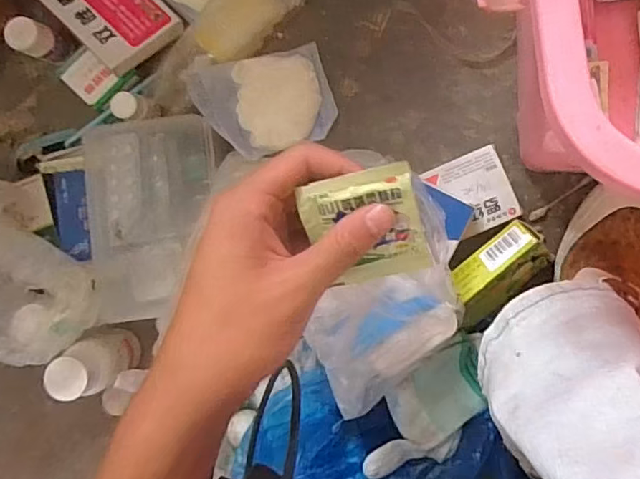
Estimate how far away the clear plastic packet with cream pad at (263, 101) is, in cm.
49.7
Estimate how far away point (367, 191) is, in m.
0.272
